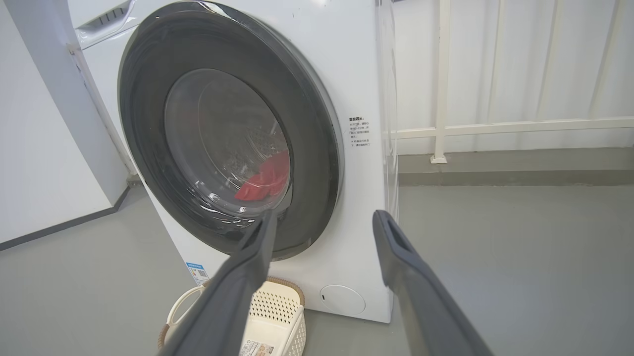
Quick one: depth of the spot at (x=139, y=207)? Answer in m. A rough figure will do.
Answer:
1.44 metres
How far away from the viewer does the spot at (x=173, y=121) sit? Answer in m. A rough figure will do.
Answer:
0.49 metres
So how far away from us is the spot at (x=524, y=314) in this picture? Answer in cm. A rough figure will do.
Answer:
50 centimetres
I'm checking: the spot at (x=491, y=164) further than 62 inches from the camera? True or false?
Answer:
False
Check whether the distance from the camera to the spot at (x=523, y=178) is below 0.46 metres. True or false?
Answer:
False
